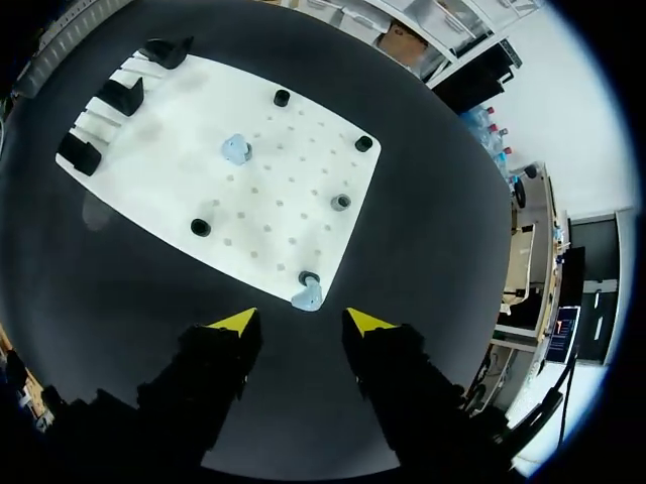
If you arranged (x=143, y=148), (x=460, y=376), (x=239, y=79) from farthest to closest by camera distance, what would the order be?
1. (x=460, y=376)
2. (x=239, y=79)
3. (x=143, y=148)

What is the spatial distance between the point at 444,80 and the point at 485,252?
59.34 inches

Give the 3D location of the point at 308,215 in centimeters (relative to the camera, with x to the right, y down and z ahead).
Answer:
(-0.1, -1.4, 15.5)

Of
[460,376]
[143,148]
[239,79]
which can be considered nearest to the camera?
[143,148]

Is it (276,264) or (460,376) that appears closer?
(276,264)

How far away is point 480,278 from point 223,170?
352mm

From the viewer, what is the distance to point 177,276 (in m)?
0.13

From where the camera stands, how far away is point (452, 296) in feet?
0.70

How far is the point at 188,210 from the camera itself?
0.13 meters

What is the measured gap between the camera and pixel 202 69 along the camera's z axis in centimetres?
13.3

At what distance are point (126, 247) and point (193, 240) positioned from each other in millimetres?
60

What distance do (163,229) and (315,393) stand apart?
183mm

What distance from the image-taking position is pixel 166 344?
0.392 feet

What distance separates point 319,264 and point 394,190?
104 mm

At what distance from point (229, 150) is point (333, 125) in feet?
0.33

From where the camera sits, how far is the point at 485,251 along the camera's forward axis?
0.811 ft

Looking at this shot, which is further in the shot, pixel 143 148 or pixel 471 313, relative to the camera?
pixel 471 313

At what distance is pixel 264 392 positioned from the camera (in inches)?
5.49

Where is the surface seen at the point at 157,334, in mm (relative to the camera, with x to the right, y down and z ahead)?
(-115, 75, 118)

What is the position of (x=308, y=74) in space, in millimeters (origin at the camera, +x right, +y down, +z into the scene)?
(-2, -164, 172)

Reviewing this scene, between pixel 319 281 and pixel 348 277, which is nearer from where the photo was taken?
pixel 319 281

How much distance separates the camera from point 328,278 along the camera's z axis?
0.16 meters

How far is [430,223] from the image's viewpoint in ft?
0.67
